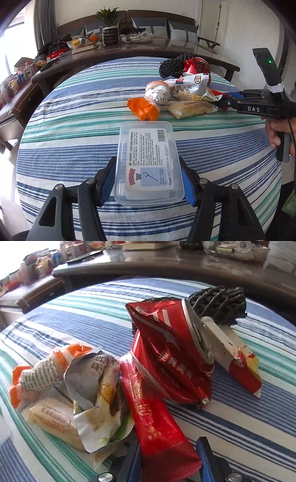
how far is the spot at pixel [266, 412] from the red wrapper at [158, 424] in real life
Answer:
Estimated: 104mm.
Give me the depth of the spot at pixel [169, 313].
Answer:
Depth: 116mm.
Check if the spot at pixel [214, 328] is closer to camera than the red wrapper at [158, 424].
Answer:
No.
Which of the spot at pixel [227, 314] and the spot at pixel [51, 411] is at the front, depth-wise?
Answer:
The spot at pixel [51, 411] is in front.
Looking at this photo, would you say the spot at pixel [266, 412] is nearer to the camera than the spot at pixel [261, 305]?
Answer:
Yes.
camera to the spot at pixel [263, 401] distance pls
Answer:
The camera is 149mm from the spot at pixel [263, 401].
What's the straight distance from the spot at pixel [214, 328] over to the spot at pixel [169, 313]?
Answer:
46mm or so.
